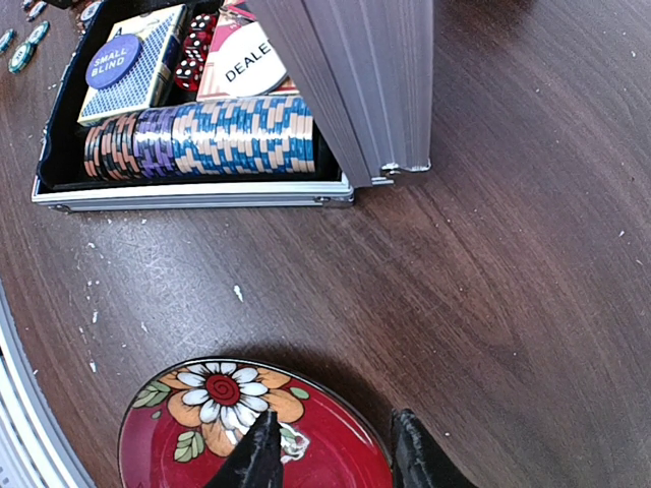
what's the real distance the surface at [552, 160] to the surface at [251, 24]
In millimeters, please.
~192mm.

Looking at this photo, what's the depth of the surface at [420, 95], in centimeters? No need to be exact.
~8cm.

